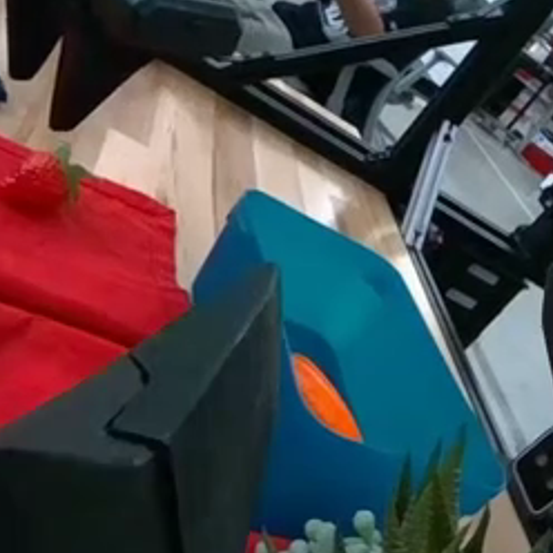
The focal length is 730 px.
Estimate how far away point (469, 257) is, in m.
0.91
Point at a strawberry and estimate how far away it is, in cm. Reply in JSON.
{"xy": [36, 188], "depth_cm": 39.1}
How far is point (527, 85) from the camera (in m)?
4.28
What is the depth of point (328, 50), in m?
0.76
